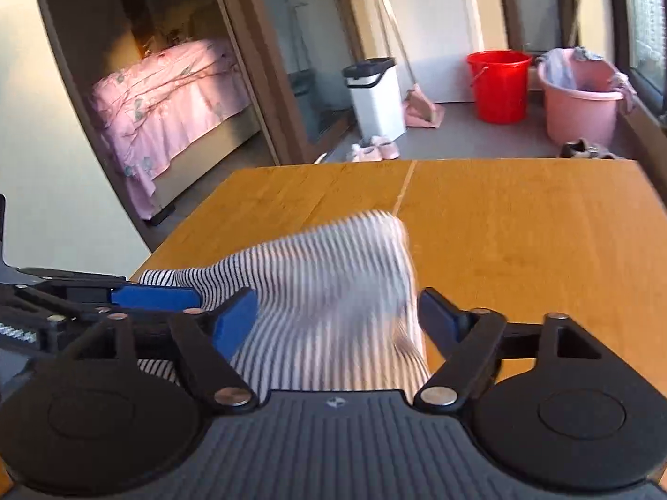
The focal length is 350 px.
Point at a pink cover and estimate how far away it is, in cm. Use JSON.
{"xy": [168, 95], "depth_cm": 147.1}
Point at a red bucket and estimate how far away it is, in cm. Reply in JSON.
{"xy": [498, 86], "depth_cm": 146.1}
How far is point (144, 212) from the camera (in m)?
1.451
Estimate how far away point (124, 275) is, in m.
0.717
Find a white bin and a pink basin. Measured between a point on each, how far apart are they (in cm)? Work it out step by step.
White bin: pixel (374, 100), depth ≈ 152.5 cm
Pink basin: pixel (580, 100), depth ≈ 106.8 cm
Offset in the image plane ≈ 78.0 cm
Depth offset = 152.5 - 106.8 = 45.7 cm
Total distance = √(offset in the image plane² + depth offset²) = √(78.0² + 45.7²) = 90.4 cm
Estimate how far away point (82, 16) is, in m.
2.329
